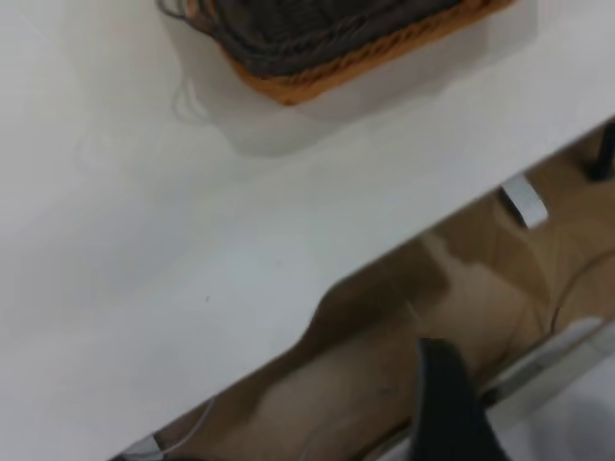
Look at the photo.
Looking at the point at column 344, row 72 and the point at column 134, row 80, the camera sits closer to the point at column 344, row 72.
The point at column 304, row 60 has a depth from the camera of 369 millimeters.
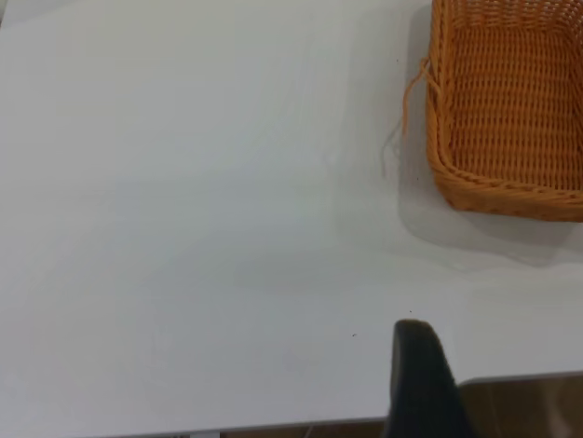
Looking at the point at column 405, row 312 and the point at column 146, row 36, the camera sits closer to the point at column 405, row 312.
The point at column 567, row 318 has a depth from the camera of 472 millimeters.
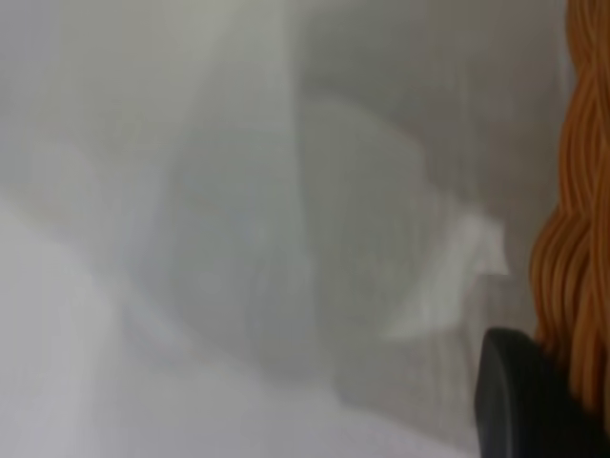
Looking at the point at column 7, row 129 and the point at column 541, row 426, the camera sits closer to the point at column 541, row 426.
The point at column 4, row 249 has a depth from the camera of 251 millimeters.
